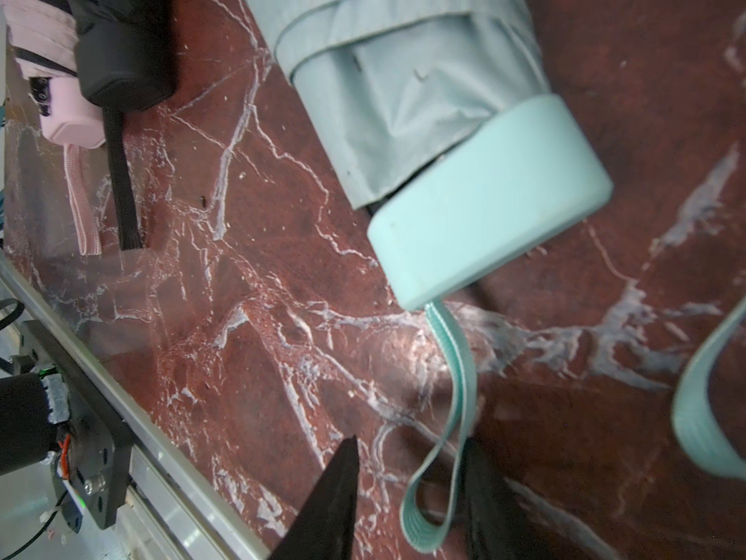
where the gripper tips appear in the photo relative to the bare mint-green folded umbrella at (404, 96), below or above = below
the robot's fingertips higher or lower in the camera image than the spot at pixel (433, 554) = higher
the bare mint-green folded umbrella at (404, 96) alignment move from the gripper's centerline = 2 millimetres left / 90 millimetres up
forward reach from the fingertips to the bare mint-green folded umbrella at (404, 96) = 17 millimetres
